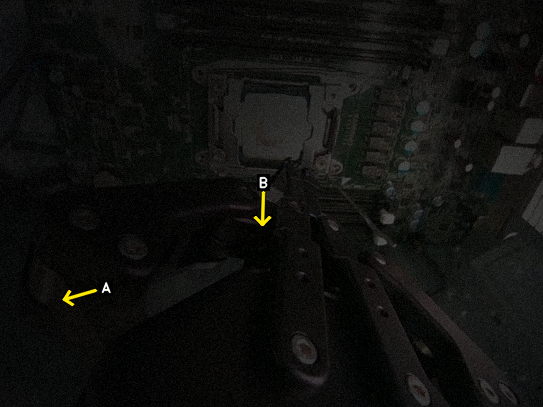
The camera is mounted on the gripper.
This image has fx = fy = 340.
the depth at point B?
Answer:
11.3cm
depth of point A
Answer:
6.7cm
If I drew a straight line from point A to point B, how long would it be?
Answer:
6.2cm
